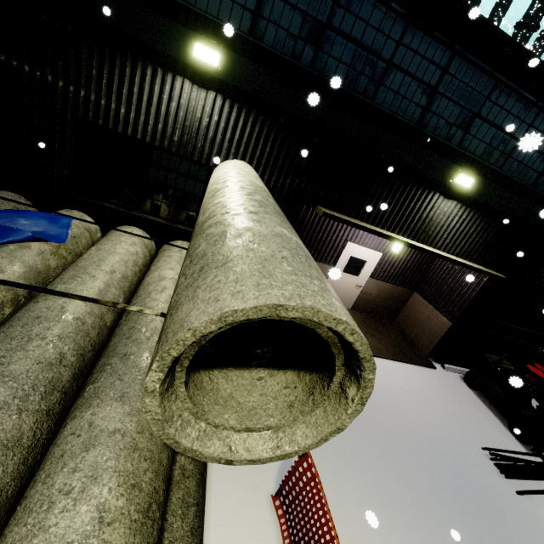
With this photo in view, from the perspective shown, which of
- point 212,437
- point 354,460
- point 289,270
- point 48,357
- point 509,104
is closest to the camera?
point 289,270

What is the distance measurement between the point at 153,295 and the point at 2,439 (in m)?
2.24

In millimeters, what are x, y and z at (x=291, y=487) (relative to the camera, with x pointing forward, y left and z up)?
(3619, -254, -2867)

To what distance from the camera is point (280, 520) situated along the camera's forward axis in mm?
3754

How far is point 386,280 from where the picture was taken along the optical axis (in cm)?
1017

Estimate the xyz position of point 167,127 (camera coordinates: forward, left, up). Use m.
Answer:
(5.22, 2.00, 2.78)

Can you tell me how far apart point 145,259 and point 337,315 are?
5.09 meters

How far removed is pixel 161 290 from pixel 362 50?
228 inches

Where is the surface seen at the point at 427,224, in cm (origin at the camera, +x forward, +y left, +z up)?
(704, -404, 122)

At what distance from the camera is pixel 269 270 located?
1254mm

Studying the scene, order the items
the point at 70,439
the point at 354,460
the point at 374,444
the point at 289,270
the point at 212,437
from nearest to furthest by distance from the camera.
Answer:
the point at 289,270
the point at 212,437
the point at 70,439
the point at 354,460
the point at 374,444

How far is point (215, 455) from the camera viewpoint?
1.41 meters

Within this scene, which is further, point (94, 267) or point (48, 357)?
point (94, 267)

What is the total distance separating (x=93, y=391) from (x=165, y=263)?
2742mm

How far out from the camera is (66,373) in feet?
9.05

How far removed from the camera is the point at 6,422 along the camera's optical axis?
2.13m

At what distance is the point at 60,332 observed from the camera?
9.66ft

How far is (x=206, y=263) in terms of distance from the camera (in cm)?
147

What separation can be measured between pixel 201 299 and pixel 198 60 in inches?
212

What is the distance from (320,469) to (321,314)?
479 centimetres

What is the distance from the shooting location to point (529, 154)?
22.0 feet

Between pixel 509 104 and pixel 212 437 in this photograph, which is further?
pixel 509 104

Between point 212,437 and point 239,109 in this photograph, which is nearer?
point 212,437
